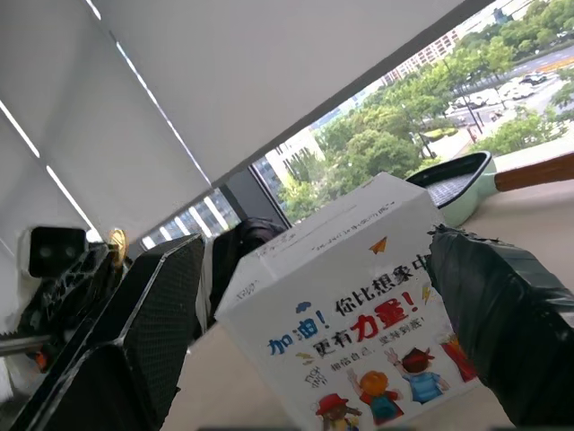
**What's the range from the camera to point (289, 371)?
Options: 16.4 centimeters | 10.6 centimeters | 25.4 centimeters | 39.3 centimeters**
25.4 centimeters

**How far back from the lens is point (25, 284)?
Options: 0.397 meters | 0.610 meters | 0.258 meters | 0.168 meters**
0.258 meters

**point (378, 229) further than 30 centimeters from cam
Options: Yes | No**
No

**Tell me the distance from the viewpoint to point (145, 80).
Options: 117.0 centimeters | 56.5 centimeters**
117.0 centimeters

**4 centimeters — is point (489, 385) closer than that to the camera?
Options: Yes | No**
No

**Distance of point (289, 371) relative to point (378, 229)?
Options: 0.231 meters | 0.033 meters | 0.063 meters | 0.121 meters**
0.121 meters

